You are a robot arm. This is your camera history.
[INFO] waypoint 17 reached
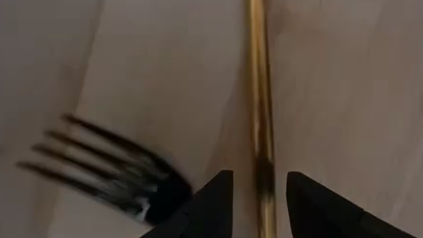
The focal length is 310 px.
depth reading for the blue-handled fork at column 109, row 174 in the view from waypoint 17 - 109mm
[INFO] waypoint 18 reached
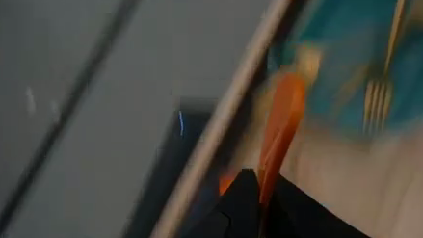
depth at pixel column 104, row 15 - 1646mm
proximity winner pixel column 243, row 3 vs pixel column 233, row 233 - Pixel column 233, row 233
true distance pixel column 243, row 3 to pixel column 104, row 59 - 708mm
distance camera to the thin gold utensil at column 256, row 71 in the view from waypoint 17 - 111mm
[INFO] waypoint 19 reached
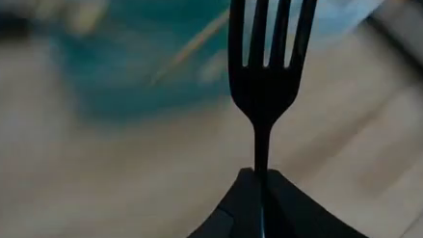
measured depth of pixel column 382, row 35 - 536mm
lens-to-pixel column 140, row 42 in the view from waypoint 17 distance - 104mm
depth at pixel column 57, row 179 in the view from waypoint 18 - 1394mm
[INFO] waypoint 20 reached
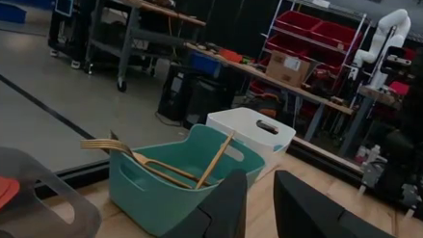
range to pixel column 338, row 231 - 61mm
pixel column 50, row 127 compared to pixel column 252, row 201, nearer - Pixel column 252, row 201
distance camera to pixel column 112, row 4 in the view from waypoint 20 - 4079mm
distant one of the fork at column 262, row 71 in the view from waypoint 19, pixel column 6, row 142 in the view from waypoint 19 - Pixel column 6, row 142 in the view from waypoint 19
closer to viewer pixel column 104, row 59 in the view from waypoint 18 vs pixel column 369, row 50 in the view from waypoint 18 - Pixel column 369, row 50 in the view from waypoint 18
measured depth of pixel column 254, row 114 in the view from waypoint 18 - 371mm
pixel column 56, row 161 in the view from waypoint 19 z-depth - 270mm
